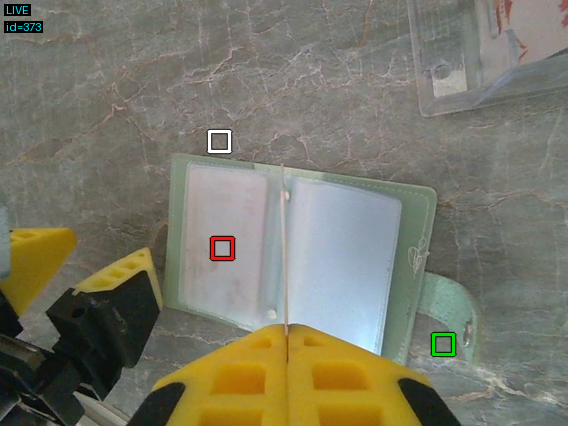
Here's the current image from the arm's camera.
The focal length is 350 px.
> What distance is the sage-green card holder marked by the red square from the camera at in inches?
8.8 inches.
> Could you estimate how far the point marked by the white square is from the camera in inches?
8.5 inches.
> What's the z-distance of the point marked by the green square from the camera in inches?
6.8 inches.
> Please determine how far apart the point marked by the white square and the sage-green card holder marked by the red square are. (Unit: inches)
2.7 inches.
